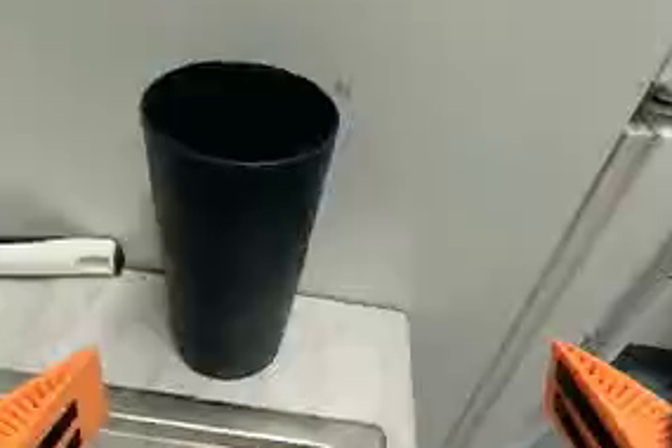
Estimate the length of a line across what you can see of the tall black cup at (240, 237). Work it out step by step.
Physical size ≈ 17.7 cm
Endpoints: (240, 64), (240, 376)
Size in the image = 376 - 64 = 312 px
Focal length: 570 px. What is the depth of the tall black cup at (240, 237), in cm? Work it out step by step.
Depth = focal length × physical size / size in the image = 570 × 17.7 / 312 = 32.3 cm
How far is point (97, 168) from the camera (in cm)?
34.8
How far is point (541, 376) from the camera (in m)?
0.439
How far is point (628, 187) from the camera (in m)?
0.323
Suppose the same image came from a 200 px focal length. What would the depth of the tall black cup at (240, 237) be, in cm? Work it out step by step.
Depth = focal length × physical size / size in the image = 200 × 17.7 / 312 = 11.3 cm
